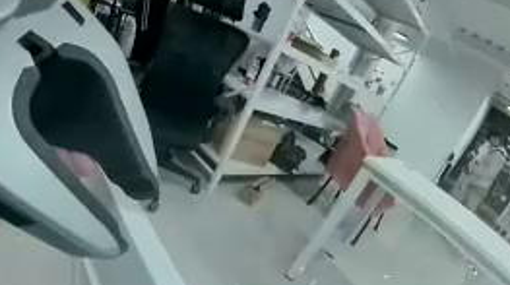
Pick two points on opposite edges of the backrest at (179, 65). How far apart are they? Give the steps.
True size ≈ 43.7 cm
Endpoints: (155, 55), (222, 82)
Size in the image = √((222 - 155)² + (82 - 55)²) = 72 px
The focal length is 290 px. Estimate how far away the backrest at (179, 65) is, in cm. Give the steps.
Distance = focal length · true size / size in the image = 290 · 43.7 / 72 = 176.0 cm
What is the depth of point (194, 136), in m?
1.538
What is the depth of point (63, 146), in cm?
16.4
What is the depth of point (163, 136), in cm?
144.5
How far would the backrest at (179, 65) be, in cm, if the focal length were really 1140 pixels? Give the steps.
Distance = focal length · true size / size in the image = 1140 · 43.7 / 72 = 691.9 cm
